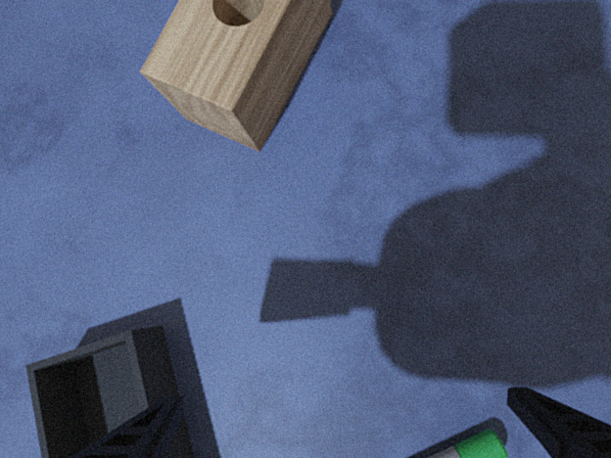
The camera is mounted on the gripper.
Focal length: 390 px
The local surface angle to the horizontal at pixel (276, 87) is 90 deg.
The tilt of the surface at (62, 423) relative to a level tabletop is 90 deg.
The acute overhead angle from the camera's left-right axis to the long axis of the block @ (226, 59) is 63 deg.
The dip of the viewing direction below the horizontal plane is 78 deg.
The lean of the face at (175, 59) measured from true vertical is 90 deg.
